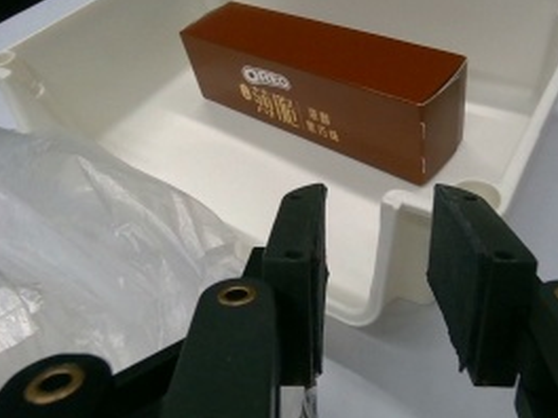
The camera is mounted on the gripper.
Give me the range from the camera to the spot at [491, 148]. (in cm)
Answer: 25.1 cm
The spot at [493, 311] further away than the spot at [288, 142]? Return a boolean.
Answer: False
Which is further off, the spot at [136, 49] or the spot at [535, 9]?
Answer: The spot at [136, 49]
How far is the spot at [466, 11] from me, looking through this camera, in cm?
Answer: 26.7 cm
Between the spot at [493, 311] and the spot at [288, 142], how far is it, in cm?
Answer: 23.5 cm
